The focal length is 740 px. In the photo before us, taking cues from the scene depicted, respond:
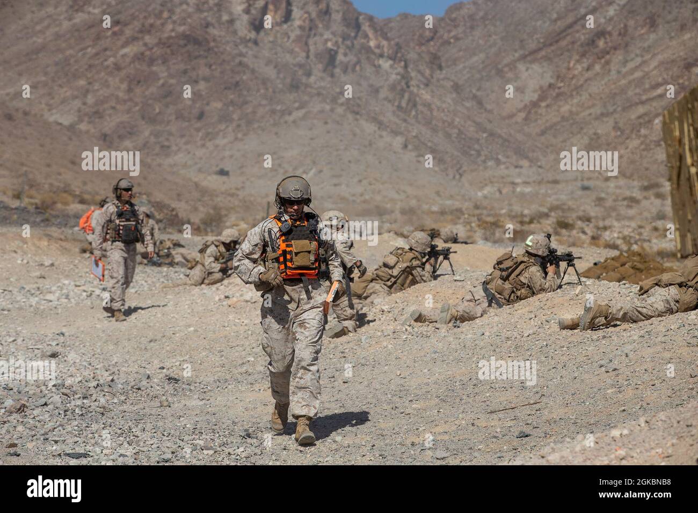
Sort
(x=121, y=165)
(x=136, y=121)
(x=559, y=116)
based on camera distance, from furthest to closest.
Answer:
(x=559, y=116), (x=136, y=121), (x=121, y=165)

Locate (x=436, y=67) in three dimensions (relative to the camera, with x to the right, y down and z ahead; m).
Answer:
(9.07, -19.62, 76.56)

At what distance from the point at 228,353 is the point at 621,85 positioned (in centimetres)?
6955

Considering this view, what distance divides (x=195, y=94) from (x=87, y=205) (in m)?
30.6

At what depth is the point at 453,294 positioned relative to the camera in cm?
1031

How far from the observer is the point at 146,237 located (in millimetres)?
10797

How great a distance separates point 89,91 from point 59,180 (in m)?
22.8

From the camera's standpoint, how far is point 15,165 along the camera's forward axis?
34.0m

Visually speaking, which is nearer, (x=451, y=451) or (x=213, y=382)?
(x=451, y=451)

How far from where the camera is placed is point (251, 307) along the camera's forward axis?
1120 cm

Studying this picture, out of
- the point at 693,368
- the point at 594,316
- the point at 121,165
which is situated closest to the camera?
the point at 693,368

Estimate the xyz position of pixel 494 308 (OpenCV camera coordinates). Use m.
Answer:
(1.84, 0.66, 9.34)

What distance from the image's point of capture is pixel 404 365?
7.86 m

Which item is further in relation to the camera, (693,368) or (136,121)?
(136,121)

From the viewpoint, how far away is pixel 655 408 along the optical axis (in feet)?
15.9

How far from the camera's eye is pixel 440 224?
2620cm

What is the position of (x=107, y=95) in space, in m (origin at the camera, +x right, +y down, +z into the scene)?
(-17.56, -11.71, 53.47)

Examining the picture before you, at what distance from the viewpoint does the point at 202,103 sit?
53.9 metres

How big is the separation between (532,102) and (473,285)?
71203 millimetres

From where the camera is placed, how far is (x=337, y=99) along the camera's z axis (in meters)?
56.1

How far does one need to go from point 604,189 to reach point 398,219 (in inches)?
794

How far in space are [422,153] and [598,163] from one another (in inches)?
712
